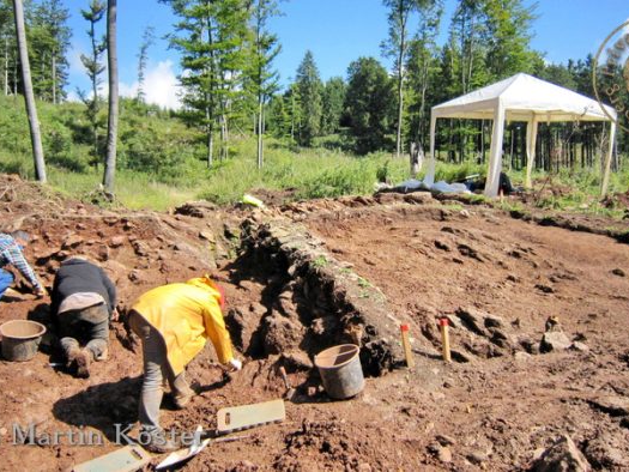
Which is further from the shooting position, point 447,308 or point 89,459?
point 447,308

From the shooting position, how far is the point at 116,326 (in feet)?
17.5

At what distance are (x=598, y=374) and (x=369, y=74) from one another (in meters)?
45.5

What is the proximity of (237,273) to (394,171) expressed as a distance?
9.56 meters

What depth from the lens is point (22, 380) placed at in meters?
4.27

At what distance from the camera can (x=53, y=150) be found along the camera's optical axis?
20.0m

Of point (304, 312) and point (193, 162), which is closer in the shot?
point (304, 312)

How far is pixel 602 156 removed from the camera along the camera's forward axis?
11.5 m

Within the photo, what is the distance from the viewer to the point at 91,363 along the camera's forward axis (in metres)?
4.68

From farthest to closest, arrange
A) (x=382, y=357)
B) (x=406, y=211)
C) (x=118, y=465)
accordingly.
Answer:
(x=406, y=211), (x=382, y=357), (x=118, y=465)

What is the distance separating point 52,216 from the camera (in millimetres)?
7281

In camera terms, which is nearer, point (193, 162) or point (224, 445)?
point (224, 445)

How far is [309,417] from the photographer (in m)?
3.37

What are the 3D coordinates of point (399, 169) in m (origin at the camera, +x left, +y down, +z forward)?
(-2.69, -2.10, 15.72)

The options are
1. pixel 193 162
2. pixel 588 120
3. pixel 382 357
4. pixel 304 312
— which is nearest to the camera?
pixel 382 357

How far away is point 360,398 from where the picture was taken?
138 inches

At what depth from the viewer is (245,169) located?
17.5m

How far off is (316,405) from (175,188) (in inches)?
539

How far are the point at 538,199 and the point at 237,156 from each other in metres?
16.7

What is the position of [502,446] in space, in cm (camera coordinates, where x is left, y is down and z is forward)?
(-105, 118, 278)

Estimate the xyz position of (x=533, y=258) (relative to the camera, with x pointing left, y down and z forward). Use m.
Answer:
(-2.91, 0.29, 6.59)

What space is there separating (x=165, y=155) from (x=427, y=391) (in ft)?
62.7

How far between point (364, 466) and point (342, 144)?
45.6m
